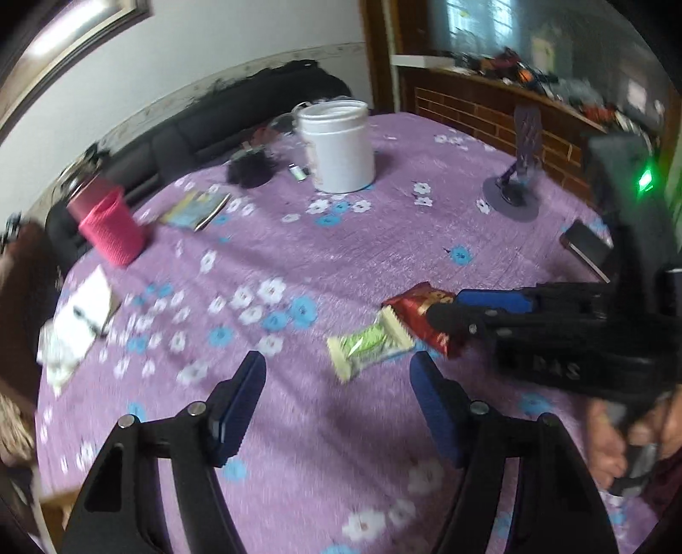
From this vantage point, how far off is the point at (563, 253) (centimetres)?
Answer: approx. 20.9 centimetres
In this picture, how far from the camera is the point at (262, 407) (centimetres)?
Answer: approx. 16.5 centimetres
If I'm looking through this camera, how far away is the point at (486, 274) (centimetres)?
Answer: approx. 21.0 centimetres
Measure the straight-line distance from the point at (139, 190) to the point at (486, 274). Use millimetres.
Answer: approx. 1343 millimetres
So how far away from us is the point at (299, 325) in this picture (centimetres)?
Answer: approx. 20.1 centimetres
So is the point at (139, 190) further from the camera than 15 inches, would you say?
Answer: yes
